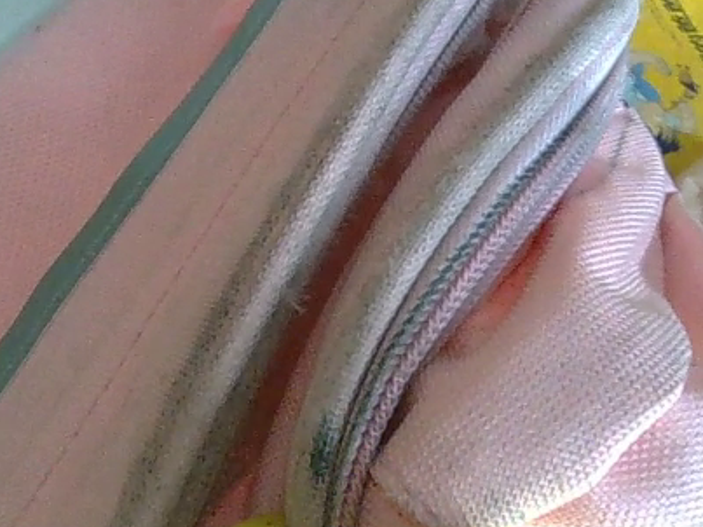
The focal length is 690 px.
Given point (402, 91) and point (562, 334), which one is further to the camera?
point (402, 91)

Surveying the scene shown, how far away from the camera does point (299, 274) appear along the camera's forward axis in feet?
0.33

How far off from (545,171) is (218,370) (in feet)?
0.17

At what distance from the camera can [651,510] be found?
7.7 cm

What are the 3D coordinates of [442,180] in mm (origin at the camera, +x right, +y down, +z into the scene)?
(11, -11, 91)

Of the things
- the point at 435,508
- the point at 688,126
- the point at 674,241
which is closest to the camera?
the point at 435,508

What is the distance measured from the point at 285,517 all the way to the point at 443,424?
0.97 inches

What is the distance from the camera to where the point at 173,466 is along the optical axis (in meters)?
0.10

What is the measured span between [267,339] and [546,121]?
0.159 feet

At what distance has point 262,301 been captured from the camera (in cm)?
10.0

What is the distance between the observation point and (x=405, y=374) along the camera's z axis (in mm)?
85

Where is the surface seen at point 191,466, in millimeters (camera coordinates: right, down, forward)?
(-24, 30, 100)

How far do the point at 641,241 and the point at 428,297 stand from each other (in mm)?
29

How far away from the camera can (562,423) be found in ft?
0.25

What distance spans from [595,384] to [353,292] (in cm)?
3.1

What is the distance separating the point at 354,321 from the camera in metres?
0.09

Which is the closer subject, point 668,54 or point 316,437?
point 316,437

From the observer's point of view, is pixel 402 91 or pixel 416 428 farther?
pixel 402 91

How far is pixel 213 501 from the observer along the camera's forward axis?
102mm

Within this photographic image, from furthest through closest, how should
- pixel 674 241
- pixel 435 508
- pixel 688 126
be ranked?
pixel 688 126 → pixel 674 241 → pixel 435 508

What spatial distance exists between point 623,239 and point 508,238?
0.048 ft

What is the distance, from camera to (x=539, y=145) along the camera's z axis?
3.67 inches

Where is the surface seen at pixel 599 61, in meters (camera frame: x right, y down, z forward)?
(0.033, -0.027, 0.097)
